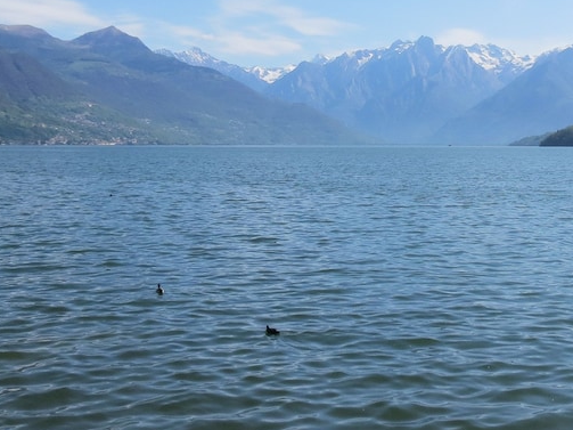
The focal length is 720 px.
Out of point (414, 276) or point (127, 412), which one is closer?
point (127, 412)

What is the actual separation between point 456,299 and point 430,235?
58.7ft

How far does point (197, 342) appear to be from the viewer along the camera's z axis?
2001 cm

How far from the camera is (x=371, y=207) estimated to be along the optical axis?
6244 cm

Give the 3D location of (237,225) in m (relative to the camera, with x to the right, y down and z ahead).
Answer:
(-2.98, 0.63, 49.05)

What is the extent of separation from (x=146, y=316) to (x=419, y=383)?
10335 millimetres

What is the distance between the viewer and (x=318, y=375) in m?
16.6

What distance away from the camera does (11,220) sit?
171 feet

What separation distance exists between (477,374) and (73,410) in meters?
8.35

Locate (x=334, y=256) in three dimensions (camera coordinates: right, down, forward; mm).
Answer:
(2408, 1947, 34806)

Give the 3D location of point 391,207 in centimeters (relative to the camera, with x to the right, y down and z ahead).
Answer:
(918, -66, 6192)

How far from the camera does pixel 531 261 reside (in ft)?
104

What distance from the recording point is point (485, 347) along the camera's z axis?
18.3 metres

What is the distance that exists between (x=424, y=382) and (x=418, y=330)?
4703mm

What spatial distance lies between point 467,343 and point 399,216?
35414 mm

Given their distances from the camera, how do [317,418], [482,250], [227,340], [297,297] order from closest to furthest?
[317,418], [227,340], [297,297], [482,250]

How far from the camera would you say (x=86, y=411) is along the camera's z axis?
15145 millimetres

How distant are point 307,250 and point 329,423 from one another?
23304 mm

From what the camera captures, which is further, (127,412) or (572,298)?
(572,298)

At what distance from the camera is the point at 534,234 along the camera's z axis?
41425 mm

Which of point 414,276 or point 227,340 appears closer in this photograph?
point 227,340

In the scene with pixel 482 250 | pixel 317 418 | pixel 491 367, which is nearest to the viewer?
pixel 317 418

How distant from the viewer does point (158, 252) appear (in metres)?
36.7
